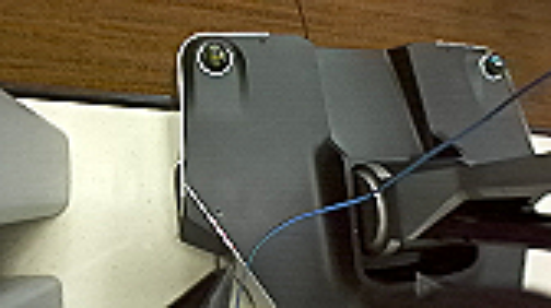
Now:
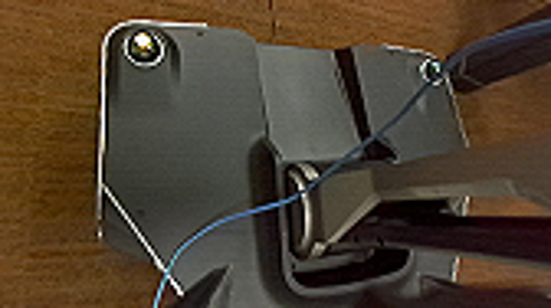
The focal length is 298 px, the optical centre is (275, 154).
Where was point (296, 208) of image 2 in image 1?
[367, 207]
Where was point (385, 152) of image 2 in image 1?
[451, 152]
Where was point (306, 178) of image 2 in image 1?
[379, 178]
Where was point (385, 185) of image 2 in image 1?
[472, 184]
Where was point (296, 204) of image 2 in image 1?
[367, 204]
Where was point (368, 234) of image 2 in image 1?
[451, 231]
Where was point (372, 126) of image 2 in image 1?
[431, 125]
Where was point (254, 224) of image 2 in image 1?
[324, 222]
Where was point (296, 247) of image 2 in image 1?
[368, 244]
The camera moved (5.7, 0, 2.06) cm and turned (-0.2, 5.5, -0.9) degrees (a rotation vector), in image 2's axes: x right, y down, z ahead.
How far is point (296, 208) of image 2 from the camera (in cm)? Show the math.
Match in image 1: (367, 207)
Lens distortion: small
Corrected for the turn = (367, 207) rotated by (0.2, -5.5, 0.9) degrees = (336, 206)
Parallax in x = 336 - 296 = 40 px
Pixels from centre = 336 - 275 = 61 px
Depth = (focal length * move right - pixels from centre * move ahead) / parallax = (298 * 5.7 - 61 * 2.06) / 40 = (1698.6 - 125.66) / 40 = 1572.94 / 40 = 39.3 cm
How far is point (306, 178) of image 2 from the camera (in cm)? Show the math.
Match in image 1: (379, 178)
Lens distortion: small
Corrected for the turn = (379, 178) rotated by (0.2, -5.5, 0.9) degrees = (347, 178)
Parallax in x = 347 - 306 = 41 px
Pixels from centre = 347 - 275 = 72 px
Depth = (focal length * move right - pixels from centre * move ahead) / parallax = (298 * 5.7 - 72 * 2.06) / 41 = (1698.6 - 148.32) / 41 = 1550.28 / 41 = 37.8 cm
